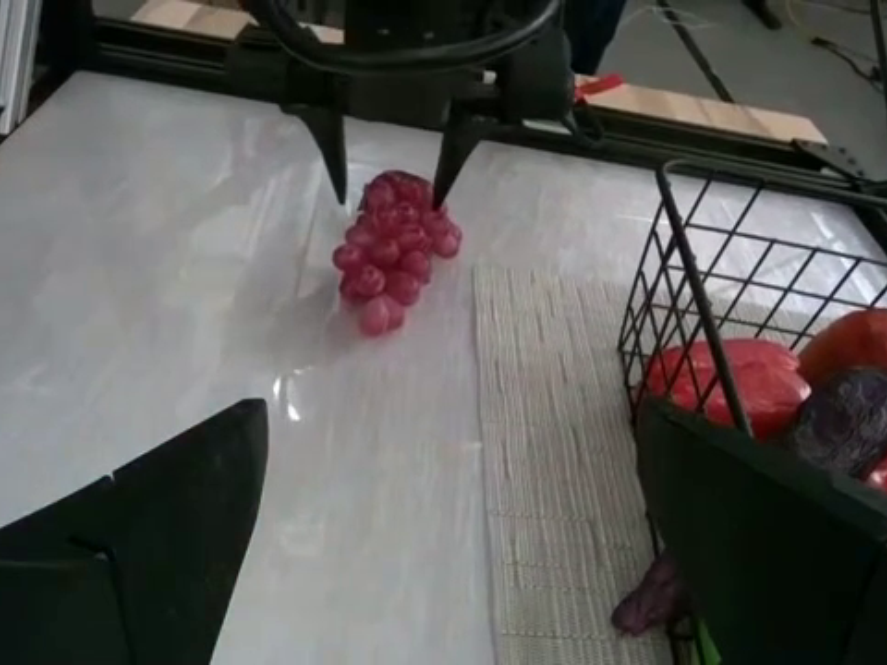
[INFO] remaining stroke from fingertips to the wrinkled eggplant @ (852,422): 0.124 metres
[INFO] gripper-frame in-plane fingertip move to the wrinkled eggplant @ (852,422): 0.175 metres right, 0.066 metres down
